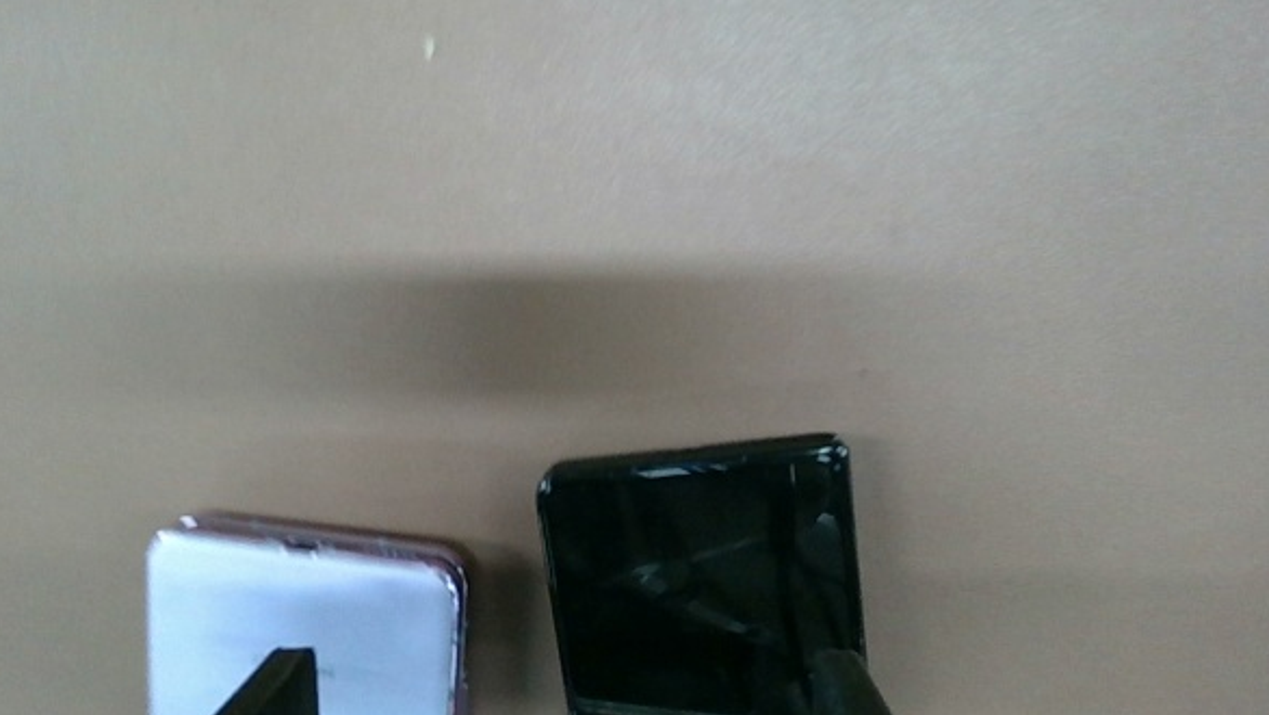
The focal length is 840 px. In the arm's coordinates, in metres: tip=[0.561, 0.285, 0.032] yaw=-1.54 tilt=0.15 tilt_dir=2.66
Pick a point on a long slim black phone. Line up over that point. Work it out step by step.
Long slim black phone: pixel (702, 568)
Where the gripper would land: (583, 597)
Offset right in the image ≈ 0.026 m
Offset up in the image ≈ 0.007 m
Image right, in the arm's axes = (cos(yaw), sin(yaw)) = (cos(-1.54), sin(-1.54)) = (0.031, -1.000)
Image up, in the arm's axes = (-sin(yaw), cos(yaw)) = (1.000, 0.031)
Move = offset right × image right + offset up × image up = 0.026 × (0.031, -1.000) + 0.007 × (1.000, 0.031) = (0.008, -0.026) m
New position = tip + move = (0.561, 0.285) + (0.008, -0.026) = (0.569, 0.259) m
Length of the move = √(0.008² + (-0.026)²) = 0.027 m
Lined up before the move (within 0.02 m)? 0.027 ≥ 0.02, so no
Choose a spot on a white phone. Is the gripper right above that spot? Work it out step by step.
White phone: pixel (239, 586)
Where the gripper would land: (583, 597)
Offset right in the image ≈ -0.080 m
Offset up in the image ≈ 0.003 m
Image right, in the arm's axes = (cos(yaw), sin(yaw)) = (cos(-1.54), sin(-1.54)) = (0.031, -1.000)
Image up, in the arm's axes = (-sin(yaw), cos(yaw)) = (1.000, 0.031)
Move = offset right × image right + offset up × image up = -0.080 × (0.031, -1.000) + 0.003 × (1.000, 0.031) = (0.001, 0.080) m
New position = tip + move = (0.561, 0.285) + (0.001, 0.080) = (0.562, 0.365) m
Length of the move = √(0.001² + 0.080²) = 0.080 m
Lined up (within 0.02 m)? 0.080 ≥ 0.02, so no
